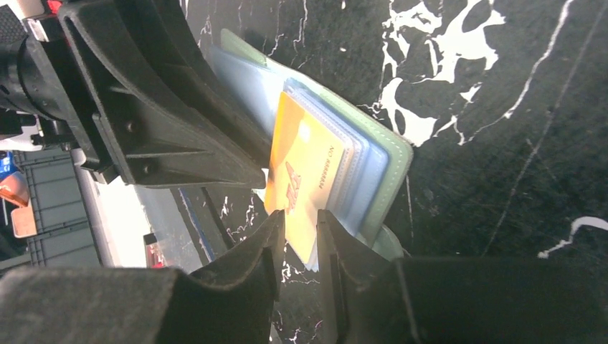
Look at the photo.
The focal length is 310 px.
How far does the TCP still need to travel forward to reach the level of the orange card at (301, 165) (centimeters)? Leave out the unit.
2.5
